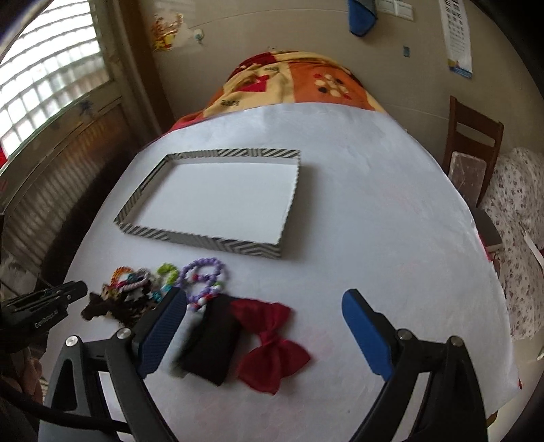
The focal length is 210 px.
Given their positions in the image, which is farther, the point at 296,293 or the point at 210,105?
the point at 210,105

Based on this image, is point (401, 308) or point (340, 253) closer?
point (401, 308)

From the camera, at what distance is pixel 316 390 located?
0.564 feet

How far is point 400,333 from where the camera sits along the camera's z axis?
65 millimetres

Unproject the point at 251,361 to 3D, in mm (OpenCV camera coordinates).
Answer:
(-11, 127, 176)

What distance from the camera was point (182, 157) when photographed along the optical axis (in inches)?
18.00

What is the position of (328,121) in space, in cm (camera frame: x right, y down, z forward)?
(15.9, -26.9, 43.7)

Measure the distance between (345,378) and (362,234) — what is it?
0.663 ft

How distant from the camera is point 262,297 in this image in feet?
0.82

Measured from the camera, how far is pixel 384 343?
6.3cm

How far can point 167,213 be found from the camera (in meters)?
0.37

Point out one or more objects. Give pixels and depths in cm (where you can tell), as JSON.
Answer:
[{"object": "black band", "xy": [210, 343]}, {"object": "purple bead bracelet", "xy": [204, 268]}, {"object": "empty striped tray", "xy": [204, 239], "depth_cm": 28.6}, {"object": "wooden chair", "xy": [472, 142]}, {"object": "red bow", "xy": [272, 340], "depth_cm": 19.9}]

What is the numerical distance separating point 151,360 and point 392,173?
467mm

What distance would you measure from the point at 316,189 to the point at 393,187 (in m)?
0.16

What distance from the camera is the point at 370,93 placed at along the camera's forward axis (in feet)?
2.01

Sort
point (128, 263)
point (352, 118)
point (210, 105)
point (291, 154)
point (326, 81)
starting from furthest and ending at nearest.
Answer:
point (210, 105) > point (326, 81) > point (352, 118) > point (291, 154) > point (128, 263)

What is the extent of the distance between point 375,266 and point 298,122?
36.9 cm

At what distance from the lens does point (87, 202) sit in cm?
46.7
